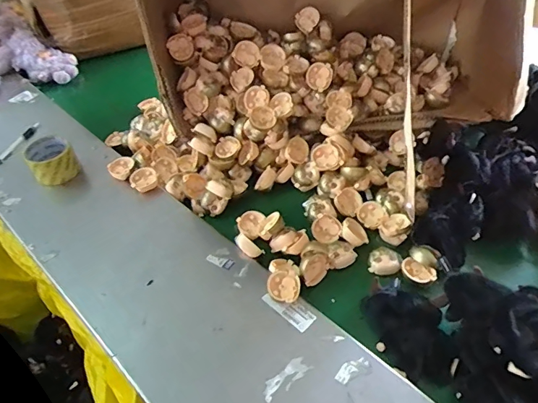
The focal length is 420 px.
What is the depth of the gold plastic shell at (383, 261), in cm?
66.2
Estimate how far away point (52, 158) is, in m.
0.78
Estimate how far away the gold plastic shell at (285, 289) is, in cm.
61.0
